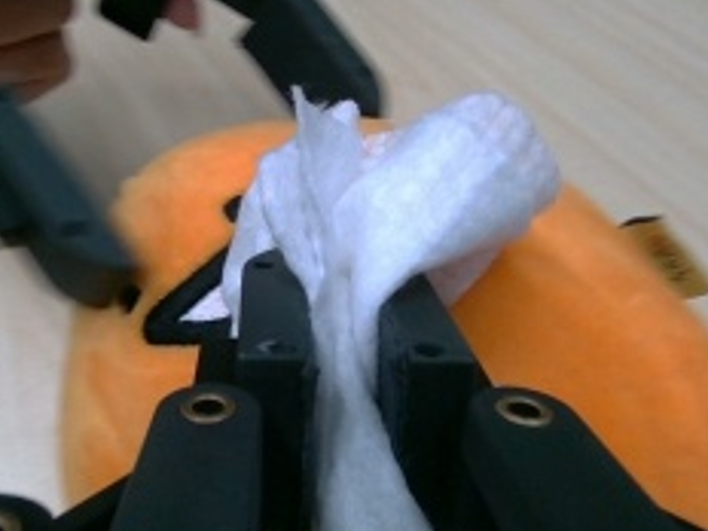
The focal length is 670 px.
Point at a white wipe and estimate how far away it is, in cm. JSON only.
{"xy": [401, 202], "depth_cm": 9.4}
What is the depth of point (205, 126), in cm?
27.4
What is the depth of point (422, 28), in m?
0.307
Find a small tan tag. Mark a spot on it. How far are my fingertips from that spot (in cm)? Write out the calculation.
Where the fingertips would meet: at (311, 292), depth ≈ 11.2 cm
Small tan tag: at (697, 285), depth ≈ 21.2 cm
Ahead = object depth − fingertip depth = 21.2 − 11.2 = 10.0 cm
Right of the fingertips ≈ 13.2 cm
Down from the fingertips ≈ 0.4 cm
Total distance = √(ahead² + right² + down²) = √(10.0² + 13.2² + 0.4²) = 16.6 cm
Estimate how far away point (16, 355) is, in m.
0.212
